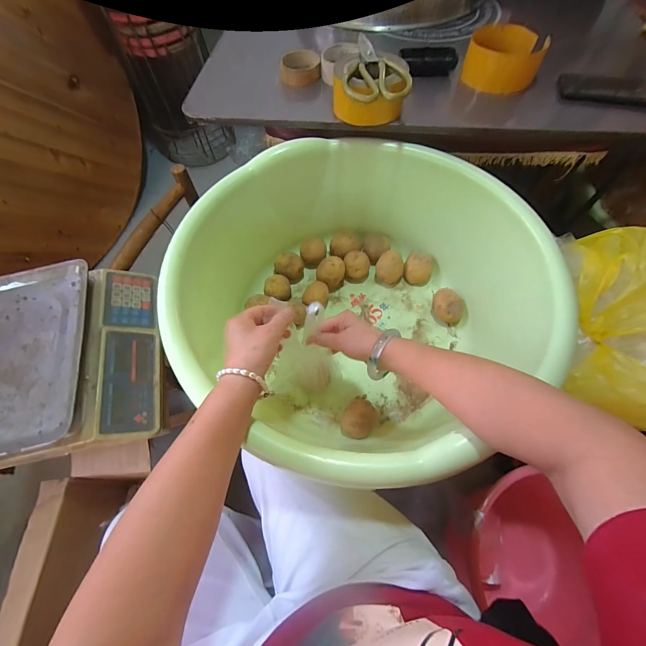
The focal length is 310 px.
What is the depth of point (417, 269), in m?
0.646
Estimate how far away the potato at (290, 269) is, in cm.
68.7
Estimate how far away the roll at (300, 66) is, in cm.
61.7
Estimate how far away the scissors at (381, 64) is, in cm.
51.5
